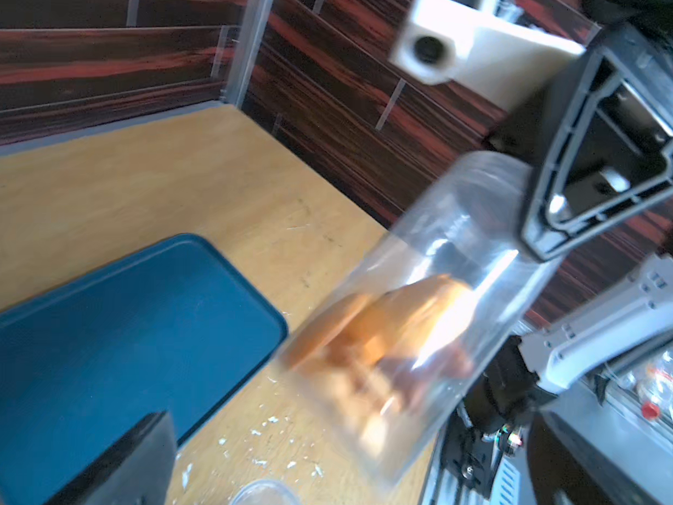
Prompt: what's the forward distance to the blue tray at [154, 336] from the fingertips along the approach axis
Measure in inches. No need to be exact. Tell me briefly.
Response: 11 inches.

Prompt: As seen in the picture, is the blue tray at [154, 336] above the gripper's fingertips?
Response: Yes.

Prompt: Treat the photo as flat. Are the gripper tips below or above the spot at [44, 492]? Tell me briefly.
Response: In the photo, the gripper tips are above the spot at [44, 492].

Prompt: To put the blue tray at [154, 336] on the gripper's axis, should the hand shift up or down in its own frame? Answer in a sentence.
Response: You'd move down.

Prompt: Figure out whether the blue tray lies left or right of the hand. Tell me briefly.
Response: From what I can see, left.

